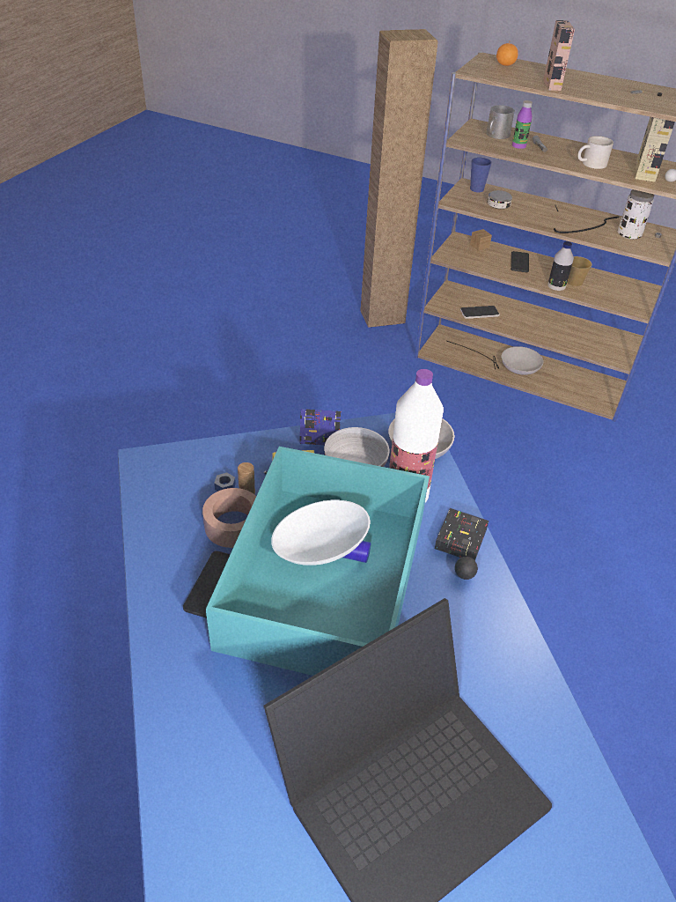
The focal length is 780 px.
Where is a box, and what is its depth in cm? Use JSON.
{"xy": [461, 534], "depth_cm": 150.5}
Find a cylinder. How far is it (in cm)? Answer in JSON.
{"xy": [246, 476], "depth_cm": 154.9}
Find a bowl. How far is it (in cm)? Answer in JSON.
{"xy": [358, 446], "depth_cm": 169.3}
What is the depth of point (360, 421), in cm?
178.0
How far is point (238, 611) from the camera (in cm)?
138.7
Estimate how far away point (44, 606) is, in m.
2.30
